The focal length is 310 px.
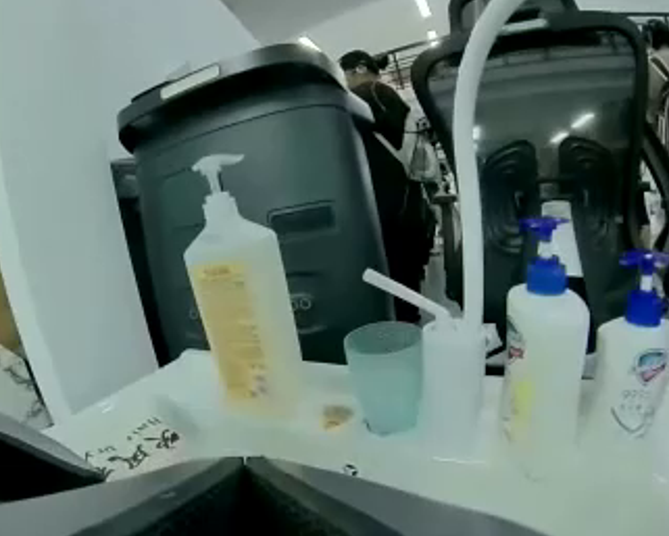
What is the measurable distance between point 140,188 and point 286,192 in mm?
373

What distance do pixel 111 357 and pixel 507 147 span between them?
994mm

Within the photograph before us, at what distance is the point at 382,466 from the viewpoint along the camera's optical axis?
0.282 metres

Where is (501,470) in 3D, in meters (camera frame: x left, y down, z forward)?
(-0.156, 0.169, 0.242)

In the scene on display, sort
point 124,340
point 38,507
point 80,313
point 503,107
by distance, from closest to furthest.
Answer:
1. point 38,507
2. point 80,313
3. point 124,340
4. point 503,107

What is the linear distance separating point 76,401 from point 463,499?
659 millimetres

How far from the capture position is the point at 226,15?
8.145 feet

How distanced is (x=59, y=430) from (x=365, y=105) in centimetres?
84.6

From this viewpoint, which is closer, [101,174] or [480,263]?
[480,263]

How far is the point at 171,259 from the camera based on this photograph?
64.2 centimetres

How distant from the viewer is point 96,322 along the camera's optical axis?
0.516 meters

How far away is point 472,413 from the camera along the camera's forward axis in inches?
10.53

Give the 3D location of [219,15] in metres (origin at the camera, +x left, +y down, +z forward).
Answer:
(0.891, -2.337, 2.376)

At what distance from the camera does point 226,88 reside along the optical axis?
0.533m

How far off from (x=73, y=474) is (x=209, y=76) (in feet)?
2.017

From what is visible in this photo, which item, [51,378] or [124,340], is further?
[124,340]

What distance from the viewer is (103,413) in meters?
0.328

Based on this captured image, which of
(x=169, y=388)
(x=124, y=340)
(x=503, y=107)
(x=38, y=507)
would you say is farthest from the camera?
(x=503, y=107)

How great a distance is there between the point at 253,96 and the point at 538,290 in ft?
1.842

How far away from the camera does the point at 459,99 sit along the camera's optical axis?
0.738 feet

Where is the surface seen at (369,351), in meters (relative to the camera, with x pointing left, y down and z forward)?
(-0.039, 0.087, 0.330)

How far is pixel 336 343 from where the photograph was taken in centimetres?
61.7

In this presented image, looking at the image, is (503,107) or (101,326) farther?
(503,107)
